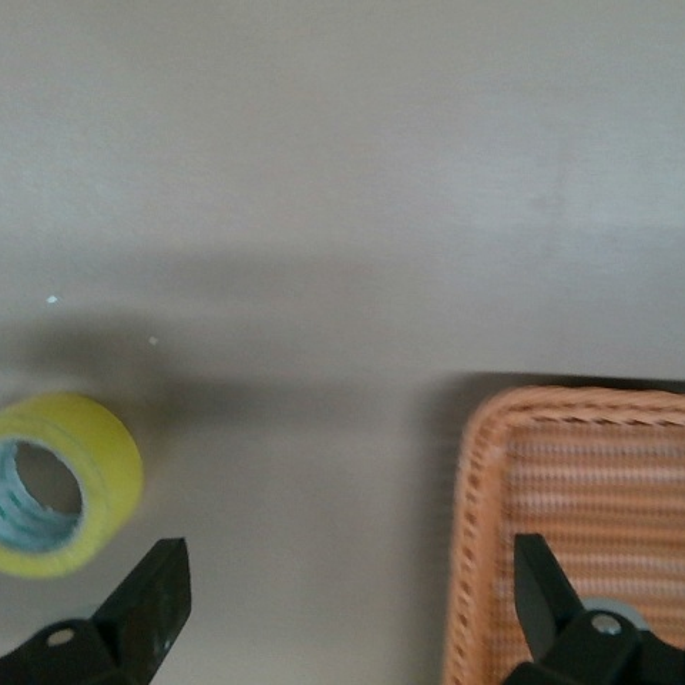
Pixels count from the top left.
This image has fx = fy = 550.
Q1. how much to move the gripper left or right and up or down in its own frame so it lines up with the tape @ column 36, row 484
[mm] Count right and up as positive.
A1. [-225, -58]

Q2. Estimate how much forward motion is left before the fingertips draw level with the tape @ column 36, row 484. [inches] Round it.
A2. 8

